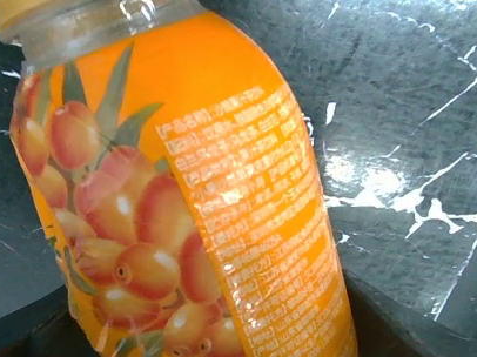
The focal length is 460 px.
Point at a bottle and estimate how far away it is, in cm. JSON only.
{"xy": [159, 133], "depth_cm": 7.3}
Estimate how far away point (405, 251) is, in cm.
15.6
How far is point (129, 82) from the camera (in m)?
0.073
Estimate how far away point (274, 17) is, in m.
0.119
